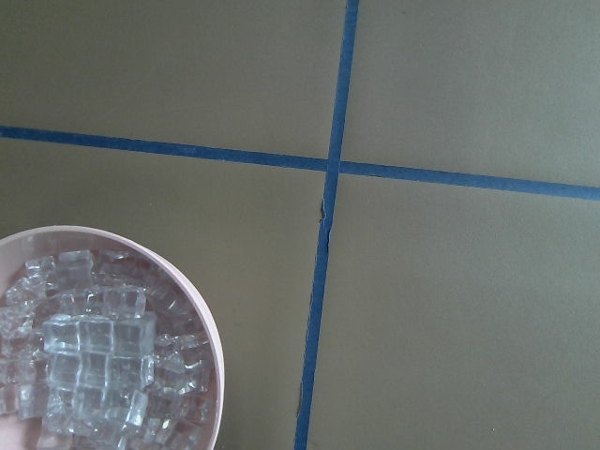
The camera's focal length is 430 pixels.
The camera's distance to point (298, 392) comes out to three hundred fifty-eight millimetres.
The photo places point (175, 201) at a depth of three hundred sixty-seven millimetres.
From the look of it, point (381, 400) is three hundred fifty-four millimetres from the camera.
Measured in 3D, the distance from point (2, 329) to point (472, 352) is three hundred sixty-three millimetres.
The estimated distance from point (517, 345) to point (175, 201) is three hundred five millimetres.
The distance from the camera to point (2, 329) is three hundred twenty-one millimetres.
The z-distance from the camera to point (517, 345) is three hundred fifty millimetres.
